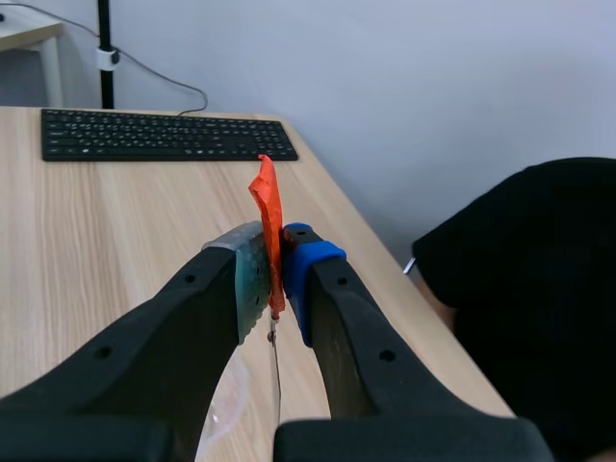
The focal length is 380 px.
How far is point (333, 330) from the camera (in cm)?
8.1
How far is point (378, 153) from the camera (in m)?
0.85
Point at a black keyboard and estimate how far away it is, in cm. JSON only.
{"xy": [73, 135], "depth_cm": 57.3}
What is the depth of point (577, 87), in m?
0.67
